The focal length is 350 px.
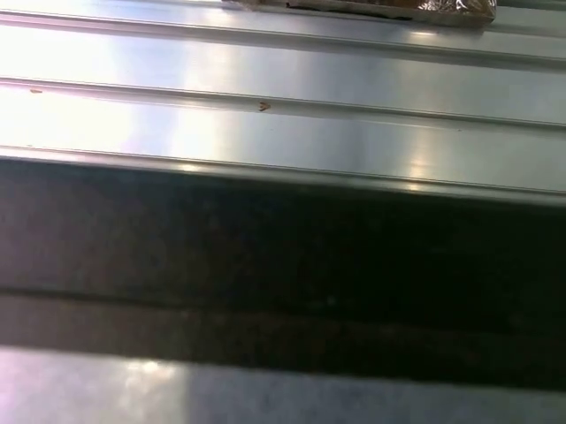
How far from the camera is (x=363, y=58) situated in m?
0.205

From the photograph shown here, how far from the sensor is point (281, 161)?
199mm

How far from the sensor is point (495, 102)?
0.668 feet

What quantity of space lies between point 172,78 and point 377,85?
119 millimetres

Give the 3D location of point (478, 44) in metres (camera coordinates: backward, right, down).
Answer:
(-0.205, 0.117, -0.101)

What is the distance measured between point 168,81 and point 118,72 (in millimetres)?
29

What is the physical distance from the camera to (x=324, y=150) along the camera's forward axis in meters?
0.200

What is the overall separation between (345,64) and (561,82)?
0.129 metres

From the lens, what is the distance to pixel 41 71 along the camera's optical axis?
20.1cm

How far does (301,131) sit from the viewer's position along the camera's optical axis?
0.202 meters

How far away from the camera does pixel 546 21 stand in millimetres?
208

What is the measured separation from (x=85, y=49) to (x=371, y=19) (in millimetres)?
169

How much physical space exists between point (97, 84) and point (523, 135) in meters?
0.249

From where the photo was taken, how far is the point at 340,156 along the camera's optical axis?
0.200 metres

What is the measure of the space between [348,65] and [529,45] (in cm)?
10.9

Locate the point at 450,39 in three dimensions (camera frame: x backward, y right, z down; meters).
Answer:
(-0.205, 0.100, -0.104)

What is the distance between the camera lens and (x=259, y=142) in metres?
0.200

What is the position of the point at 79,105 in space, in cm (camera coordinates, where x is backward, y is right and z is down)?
(-20.1, -11.7, -6.4)
